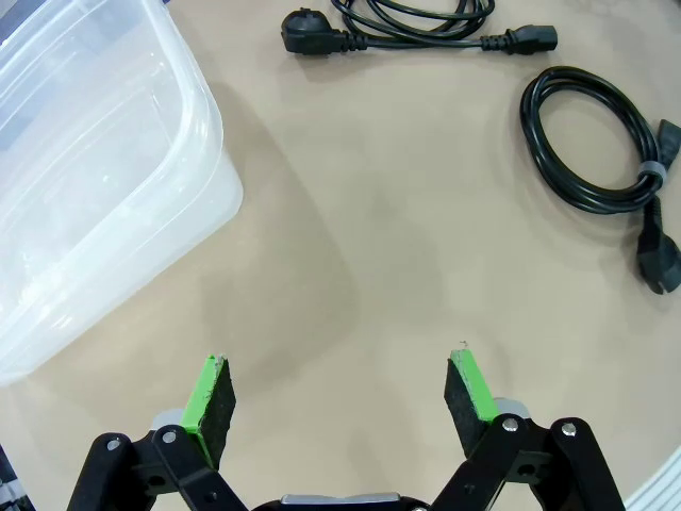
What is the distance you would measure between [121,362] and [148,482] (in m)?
0.202

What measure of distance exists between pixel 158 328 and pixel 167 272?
0.137 ft

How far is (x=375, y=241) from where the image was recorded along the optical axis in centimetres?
24.6

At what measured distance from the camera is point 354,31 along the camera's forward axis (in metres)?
0.264

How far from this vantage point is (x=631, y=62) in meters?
0.239

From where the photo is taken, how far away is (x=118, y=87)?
0.265 m

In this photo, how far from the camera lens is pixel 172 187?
14.7 centimetres

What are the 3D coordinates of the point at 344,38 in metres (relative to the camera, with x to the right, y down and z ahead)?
(0.004, -0.161, 0.244)

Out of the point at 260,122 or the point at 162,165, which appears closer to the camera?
the point at 162,165

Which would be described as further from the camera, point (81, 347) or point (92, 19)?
point (81, 347)

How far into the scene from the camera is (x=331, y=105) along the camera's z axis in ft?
0.852

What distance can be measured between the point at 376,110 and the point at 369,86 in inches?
0.81

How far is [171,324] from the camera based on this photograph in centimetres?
25.4

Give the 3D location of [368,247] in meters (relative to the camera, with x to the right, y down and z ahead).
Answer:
(0.019, -0.010, 0.246)

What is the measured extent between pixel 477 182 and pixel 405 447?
0.594 feet

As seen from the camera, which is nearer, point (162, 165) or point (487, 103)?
point (162, 165)

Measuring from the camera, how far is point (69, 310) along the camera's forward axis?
0.183 m

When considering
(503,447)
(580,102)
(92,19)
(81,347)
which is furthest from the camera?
(81,347)

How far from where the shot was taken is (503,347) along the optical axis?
0.230 meters

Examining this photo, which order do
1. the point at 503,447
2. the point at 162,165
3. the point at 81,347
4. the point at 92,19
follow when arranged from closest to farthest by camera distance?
the point at 503,447 → the point at 162,165 → the point at 92,19 → the point at 81,347

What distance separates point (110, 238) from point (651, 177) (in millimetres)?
336

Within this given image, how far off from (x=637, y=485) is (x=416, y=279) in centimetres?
25.8

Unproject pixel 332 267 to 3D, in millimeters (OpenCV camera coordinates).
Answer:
(-4, 3, 247)
